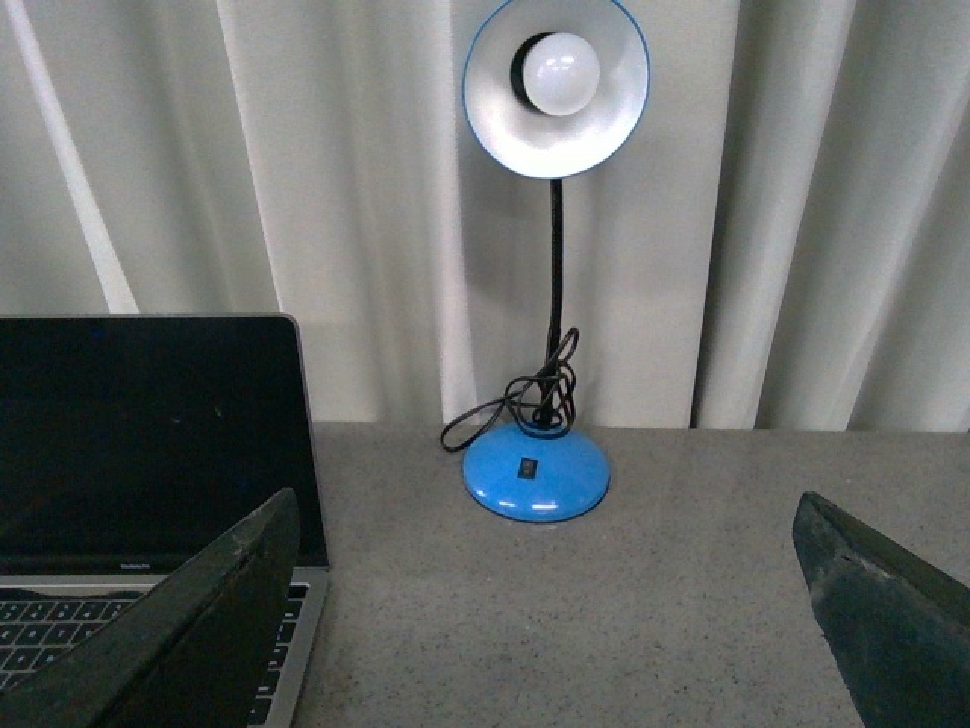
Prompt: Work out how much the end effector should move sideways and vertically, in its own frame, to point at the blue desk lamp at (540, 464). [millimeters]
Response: right: 39 millimeters / down: 273 millimeters

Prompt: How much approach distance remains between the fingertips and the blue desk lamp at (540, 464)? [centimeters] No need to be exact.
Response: 35 centimeters

